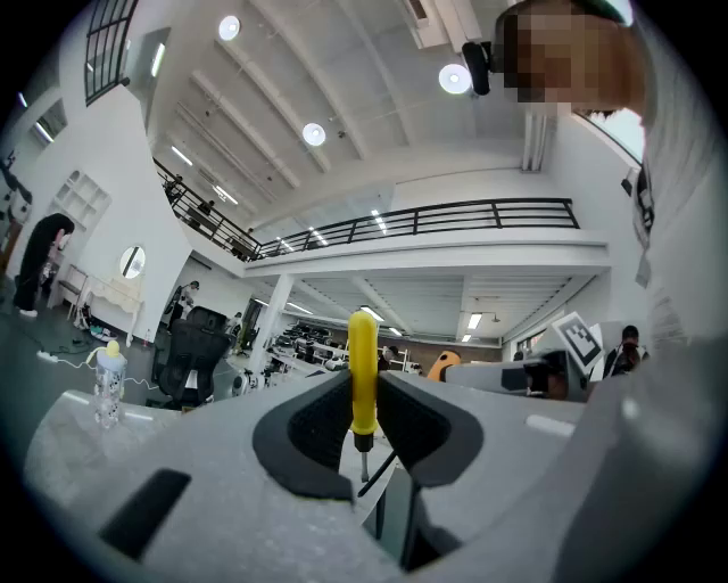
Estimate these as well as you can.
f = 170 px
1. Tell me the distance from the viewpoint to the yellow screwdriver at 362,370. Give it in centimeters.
Roughly 10.5cm.
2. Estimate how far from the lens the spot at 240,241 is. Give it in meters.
Roughly 4.984m.
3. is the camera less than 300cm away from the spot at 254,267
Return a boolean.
False
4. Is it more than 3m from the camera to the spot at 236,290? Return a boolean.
True
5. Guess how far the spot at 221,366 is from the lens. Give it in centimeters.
Roughly 309.0cm.
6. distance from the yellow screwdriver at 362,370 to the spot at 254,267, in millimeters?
Roughly 5517mm.
